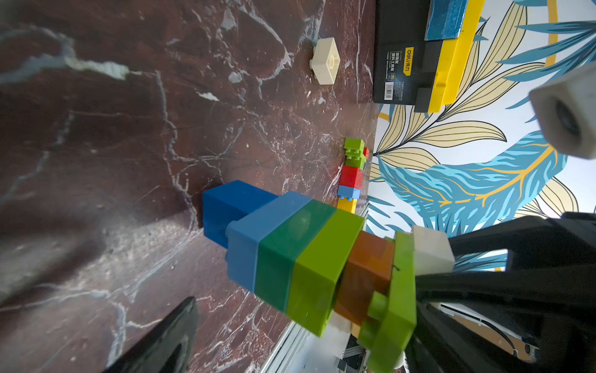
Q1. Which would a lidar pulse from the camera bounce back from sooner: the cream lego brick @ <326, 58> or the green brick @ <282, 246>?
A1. the green brick

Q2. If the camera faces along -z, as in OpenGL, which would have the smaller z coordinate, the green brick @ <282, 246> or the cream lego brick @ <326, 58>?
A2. the cream lego brick

